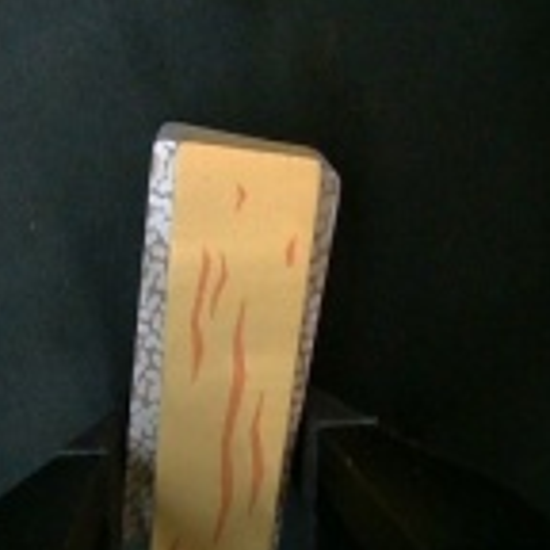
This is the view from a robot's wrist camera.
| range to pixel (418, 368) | 14.6 cm. |
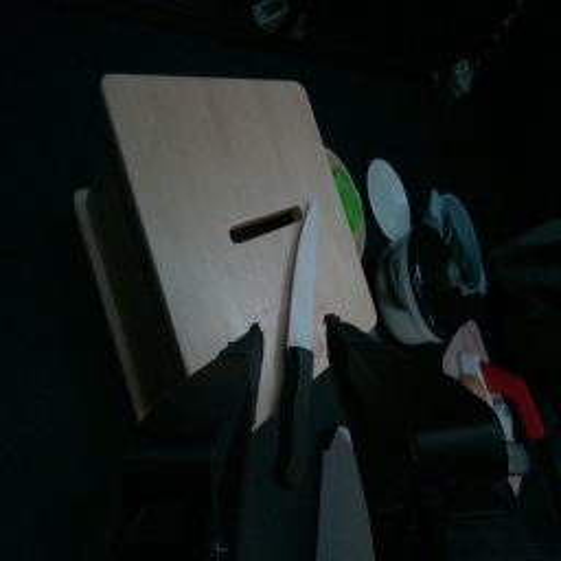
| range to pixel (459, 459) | 7.1 cm. |
